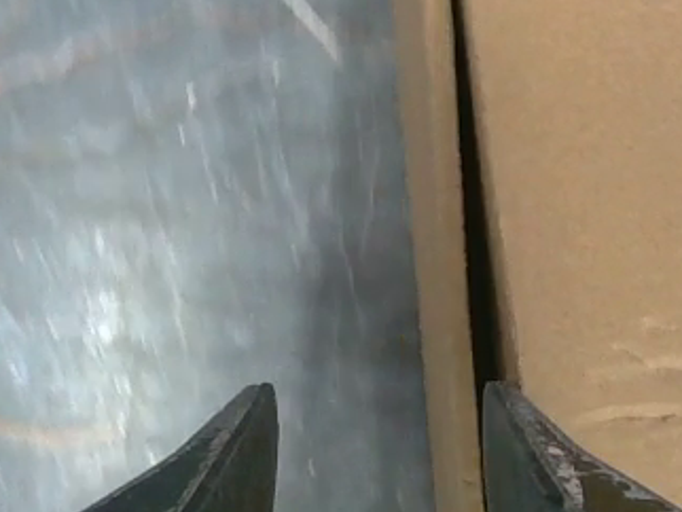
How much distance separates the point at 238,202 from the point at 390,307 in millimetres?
49

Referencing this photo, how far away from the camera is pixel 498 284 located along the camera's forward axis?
0.514ft

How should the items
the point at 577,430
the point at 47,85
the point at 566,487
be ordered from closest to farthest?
the point at 566,487
the point at 577,430
the point at 47,85

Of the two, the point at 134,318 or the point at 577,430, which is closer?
the point at 577,430

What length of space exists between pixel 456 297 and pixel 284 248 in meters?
0.07

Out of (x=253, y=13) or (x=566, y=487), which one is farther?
(x=253, y=13)

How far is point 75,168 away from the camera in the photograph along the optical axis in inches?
8.47

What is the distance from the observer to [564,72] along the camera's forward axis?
15.7 cm

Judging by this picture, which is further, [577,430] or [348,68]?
[348,68]

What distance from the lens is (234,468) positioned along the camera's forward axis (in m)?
0.11

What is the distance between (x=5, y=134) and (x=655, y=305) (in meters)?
0.16

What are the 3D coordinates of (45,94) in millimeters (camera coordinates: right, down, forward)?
(-74, -41, 214)

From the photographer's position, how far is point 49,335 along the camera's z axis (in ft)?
0.71

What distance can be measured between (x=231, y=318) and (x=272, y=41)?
72mm

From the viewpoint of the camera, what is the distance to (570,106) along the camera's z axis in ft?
0.51

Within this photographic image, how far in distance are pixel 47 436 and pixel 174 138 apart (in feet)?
0.28

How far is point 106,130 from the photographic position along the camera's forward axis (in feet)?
0.70

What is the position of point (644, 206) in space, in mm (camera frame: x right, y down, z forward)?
(58, -9, 155)

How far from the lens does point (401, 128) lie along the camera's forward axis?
20.3cm

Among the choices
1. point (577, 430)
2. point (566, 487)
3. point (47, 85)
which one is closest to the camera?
point (566, 487)

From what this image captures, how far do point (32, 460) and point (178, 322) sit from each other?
0.05 m

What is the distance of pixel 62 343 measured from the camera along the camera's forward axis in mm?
217

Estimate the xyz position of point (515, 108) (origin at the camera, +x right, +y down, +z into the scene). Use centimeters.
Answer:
(3.3, -2.8, 15.6)
